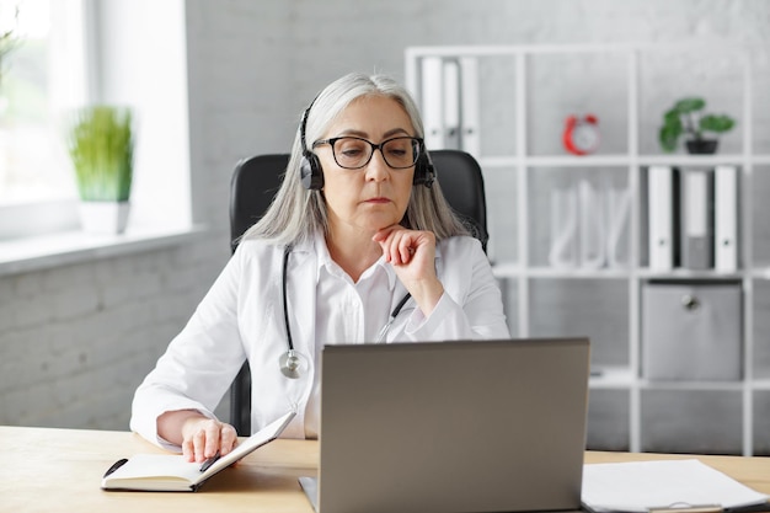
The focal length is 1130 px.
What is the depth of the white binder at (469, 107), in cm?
379.7
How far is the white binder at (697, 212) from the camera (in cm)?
364.3
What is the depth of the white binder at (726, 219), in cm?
361.3
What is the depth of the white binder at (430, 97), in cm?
373.6
